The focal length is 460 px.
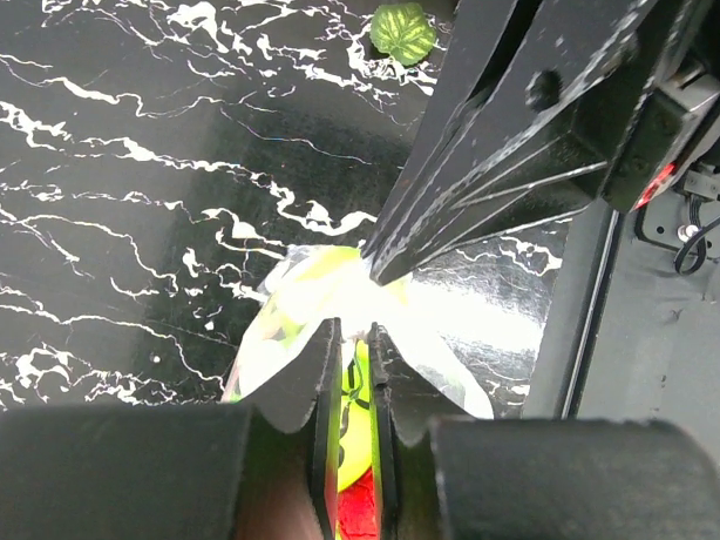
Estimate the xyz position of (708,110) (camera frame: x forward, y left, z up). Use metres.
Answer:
(0.115, -0.088, 0.040)

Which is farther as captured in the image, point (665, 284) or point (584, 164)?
point (665, 284)

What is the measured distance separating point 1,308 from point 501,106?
0.41m

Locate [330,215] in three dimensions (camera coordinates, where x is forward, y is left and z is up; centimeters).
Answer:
(37.0, 2.4, 4.4)

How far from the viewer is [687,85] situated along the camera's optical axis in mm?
110

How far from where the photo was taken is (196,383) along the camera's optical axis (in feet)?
1.17

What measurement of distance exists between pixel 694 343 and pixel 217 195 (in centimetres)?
40.2

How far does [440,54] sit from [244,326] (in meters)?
0.28

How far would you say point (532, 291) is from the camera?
0.37 m

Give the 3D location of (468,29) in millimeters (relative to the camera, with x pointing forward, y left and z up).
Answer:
(115, -27, 61)

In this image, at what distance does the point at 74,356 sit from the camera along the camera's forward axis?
0.36 m

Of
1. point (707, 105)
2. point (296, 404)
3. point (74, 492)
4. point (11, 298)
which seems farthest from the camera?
point (11, 298)

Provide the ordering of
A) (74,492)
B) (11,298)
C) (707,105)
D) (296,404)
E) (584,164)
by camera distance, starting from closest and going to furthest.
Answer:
(74,492) → (296,404) → (707,105) → (584,164) → (11,298)

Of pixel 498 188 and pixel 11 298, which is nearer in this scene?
pixel 498 188

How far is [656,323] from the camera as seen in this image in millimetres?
362

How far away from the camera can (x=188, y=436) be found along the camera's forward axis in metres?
0.03

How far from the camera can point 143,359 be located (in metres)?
0.36

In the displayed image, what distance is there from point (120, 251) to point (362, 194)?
0.20 meters

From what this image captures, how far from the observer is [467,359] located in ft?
1.18

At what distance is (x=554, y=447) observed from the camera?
0.03 metres

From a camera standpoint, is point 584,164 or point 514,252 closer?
point 584,164

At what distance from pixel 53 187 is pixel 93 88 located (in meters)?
0.09

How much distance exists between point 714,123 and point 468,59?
0.07 meters
